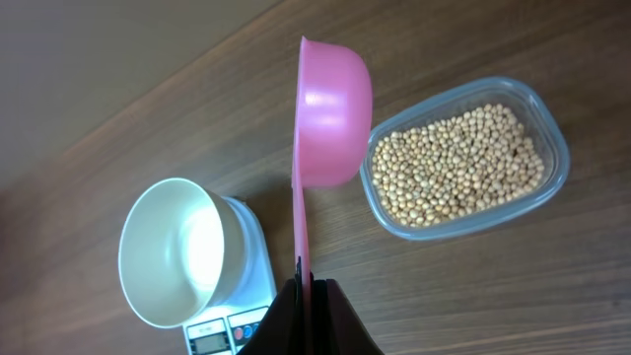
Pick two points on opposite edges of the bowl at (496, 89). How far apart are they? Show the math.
Physical size ≈ 12.3 cm
Edge pixels: (435, 95), (489, 227)
Apparent size = √((489 - 435)² + (227 - 95)²) = 143 px
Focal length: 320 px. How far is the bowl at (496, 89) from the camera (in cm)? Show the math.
Depth = focal length · physical size / apparent size = 320 · 12.3 / 143 = 27.5 cm
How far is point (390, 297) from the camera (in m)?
0.35
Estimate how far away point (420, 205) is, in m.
0.29
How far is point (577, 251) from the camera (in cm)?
28.3
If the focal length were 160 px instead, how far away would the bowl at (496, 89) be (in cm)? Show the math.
Depth = focal length · physical size / apparent size = 160 · 12.3 / 143 = 13.8 cm
